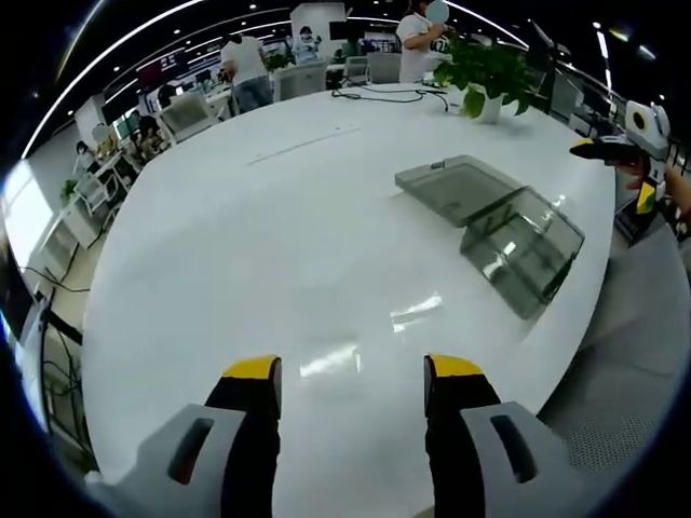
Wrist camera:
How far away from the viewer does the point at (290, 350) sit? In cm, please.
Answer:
about 17.9 cm
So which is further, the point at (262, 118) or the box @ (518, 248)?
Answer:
the point at (262, 118)
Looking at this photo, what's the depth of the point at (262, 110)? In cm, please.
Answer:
about 71.9 cm
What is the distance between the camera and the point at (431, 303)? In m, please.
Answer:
about 0.198 m
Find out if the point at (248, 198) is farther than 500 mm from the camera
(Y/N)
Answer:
N
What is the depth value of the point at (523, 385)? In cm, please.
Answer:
about 13.6 cm
